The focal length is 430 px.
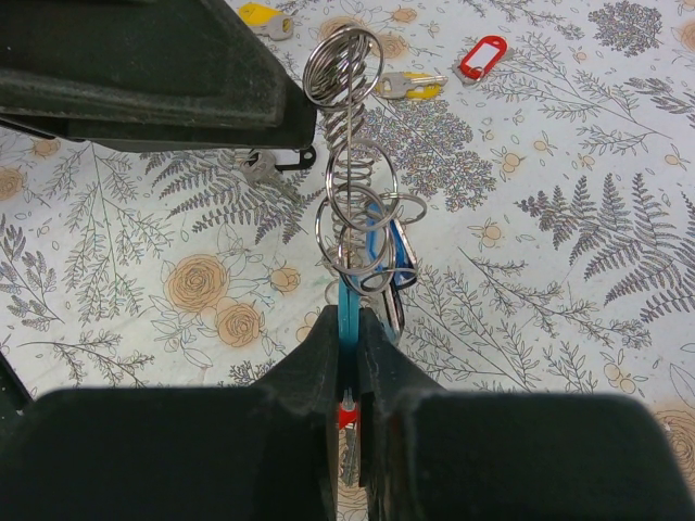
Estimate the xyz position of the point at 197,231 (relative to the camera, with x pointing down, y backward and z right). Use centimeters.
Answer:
(-2.3, -28.5, -10.4)

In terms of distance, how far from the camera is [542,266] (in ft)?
0.866

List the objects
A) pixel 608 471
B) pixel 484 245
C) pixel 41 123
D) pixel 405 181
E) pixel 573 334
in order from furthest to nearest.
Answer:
pixel 405 181 > pixel 484 245 > pixel 573 334 > pixel 41 123 > pixel 608 471

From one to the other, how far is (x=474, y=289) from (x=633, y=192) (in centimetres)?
13.1

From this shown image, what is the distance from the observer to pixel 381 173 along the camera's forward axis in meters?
0.295

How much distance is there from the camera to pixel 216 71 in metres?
0.088

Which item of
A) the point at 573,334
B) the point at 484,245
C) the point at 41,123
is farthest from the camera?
the point at 484,245

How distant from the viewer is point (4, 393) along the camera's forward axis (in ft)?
0.816

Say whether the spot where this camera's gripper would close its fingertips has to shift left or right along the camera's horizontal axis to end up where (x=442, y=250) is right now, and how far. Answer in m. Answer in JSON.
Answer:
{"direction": "right", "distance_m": 0.059}

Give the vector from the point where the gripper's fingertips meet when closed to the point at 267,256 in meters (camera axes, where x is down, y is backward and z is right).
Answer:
(-0.024, -0.126, -0.053)

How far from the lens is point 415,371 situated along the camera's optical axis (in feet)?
0.295

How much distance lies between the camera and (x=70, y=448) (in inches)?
1.23

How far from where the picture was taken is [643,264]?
26.1 centimetres

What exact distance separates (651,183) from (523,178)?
84 mm

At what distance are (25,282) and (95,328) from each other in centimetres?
6.3

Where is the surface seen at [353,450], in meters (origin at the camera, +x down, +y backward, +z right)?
(0.101, -0.229, 0.001)

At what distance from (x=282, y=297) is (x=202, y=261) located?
0.060 meters

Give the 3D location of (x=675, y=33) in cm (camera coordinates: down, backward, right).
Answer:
(-18.4, -33.3, 25.6)

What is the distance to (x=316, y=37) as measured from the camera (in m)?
0.350

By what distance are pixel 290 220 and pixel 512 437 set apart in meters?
0.262

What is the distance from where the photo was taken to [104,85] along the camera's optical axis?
90 millimetres

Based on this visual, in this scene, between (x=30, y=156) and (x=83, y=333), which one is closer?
(x=83, y=333)

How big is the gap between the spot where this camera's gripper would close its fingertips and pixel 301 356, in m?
0.053

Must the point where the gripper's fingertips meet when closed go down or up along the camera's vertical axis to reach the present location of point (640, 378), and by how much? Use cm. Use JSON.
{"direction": "down", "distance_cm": 4.5}

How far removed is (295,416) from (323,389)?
36 mm

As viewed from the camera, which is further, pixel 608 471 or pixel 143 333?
pixel 143 333

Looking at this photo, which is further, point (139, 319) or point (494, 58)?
point (494, 58)
